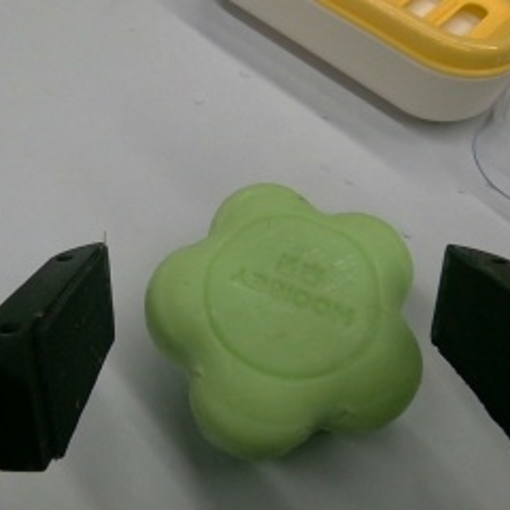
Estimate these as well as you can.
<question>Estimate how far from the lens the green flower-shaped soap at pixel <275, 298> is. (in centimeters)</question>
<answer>9.9 centimeters</answer>
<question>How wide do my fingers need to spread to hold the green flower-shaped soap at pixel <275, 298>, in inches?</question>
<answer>2.3 inches</answer>
